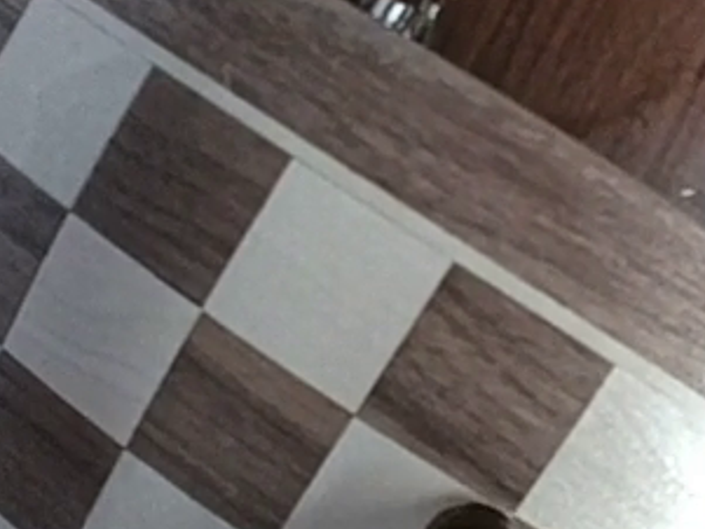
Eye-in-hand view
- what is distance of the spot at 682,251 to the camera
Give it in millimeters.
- around 115 millimeters
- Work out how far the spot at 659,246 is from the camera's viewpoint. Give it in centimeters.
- around 11.6 centimeters
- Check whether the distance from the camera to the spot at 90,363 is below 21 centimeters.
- yes
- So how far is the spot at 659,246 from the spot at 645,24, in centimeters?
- around 4.9 centimeters
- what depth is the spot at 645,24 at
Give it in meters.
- around 0.137 meters
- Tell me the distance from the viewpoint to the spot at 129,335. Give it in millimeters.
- around 133 millimeters
